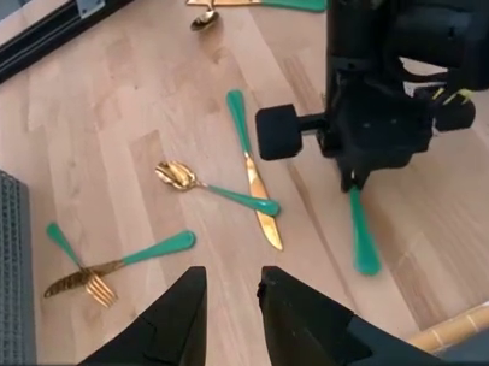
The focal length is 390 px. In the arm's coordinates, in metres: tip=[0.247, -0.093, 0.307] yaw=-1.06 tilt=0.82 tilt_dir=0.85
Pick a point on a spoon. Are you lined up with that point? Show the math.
Spoon: pixel (214, 189)
Spot straight below the gripper: (321, 360)
Offset right in the picture ≈ -0.102 m
Offset up in the picture ≈ 0.201 m
Picture right, in the arm's axes = (cos(yaw), sin(yaw)) = (cos(-1.06), sin(-1.06)) = (0.489, -0.872)
Picture up, in the arm's axes = (-sin(yaw), cos(yaw)) = (0.872, 0.489)
Move = offset right × picture right + offset up × picture up = -0.102 × (0.489, -0.872) + 0.201 × (0.872, 0.489) = (0.125, 0.187) m
Target = tip + move = (0.247, -0.093) + (0.125, 0.187) = (0.372, 0.094) m
Distance to move = √(0.125² + 0.187²) = 0.225 m
Lined up (within 0.02 m)? 0.225 ≥ 0.02, so no
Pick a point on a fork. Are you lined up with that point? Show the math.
Fork: pixel (98, 287)
Spot straight below the gripper: (321, 360)
Offset right in the picture ≈ -0.263 m
Offset up in the picture ≈ 0.096 m
Picture right, in the arm's axes = (cos(yaw), sin(yaw)) = (cos(-1.06), sin(-1.06)) = (0.489, -0.872)
Picture up, in the arm's axes = (-sin(yaw), cos(yaw)) = (0.872, 0.489)
Move = offset right × picture right + offset up × picture up = -0.263 × (0.489, -0.872) + 0.096 × (0.872, 0.489) = (-0.045, 0.276) m
Target = tip + move = (0.247, -0.093) + (-0.045, 0.276) = (0.202, 0.183) m
Distance to move = √((-0.045)² + 0.276²) = 0.280 m
Lined up (within 0.02 m)? 0.280 ≥ 0.02, so no
